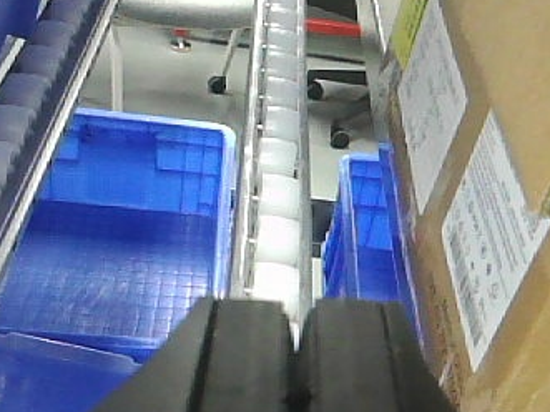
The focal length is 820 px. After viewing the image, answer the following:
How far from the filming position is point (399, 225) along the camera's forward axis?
1.373 ft

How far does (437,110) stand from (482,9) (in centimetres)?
6.7

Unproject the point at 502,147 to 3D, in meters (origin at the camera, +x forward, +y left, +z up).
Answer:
(0.262, -0.073, 0.019)

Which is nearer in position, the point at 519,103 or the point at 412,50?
the point at 519,103

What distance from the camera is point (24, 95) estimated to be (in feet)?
1.62

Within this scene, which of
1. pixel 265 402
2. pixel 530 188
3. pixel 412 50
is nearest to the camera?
pixel 265 402

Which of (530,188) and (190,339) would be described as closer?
(190,339)

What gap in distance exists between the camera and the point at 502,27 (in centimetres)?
27.7

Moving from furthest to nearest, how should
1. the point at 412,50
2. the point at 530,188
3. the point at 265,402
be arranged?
the point at 412,50 > the point at 530,188 > the point at 265,402

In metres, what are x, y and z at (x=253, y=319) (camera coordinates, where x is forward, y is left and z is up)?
(0.107, 0.003, -0.015)

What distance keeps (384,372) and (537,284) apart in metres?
0.15

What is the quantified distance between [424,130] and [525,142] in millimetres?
151

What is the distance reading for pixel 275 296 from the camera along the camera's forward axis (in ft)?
1.20

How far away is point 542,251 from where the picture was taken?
234 mm

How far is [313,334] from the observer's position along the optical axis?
0.334 ft

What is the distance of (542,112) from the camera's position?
0.751 feet

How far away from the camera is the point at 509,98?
257mm

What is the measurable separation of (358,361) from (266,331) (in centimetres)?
1.4

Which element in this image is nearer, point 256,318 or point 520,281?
point 256,318

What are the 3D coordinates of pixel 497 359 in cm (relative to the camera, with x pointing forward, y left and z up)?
(25.7, -6.9, -4.8)

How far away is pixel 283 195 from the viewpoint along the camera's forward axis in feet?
1.43

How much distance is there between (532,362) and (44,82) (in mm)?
367

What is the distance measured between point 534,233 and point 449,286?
82 millimetres
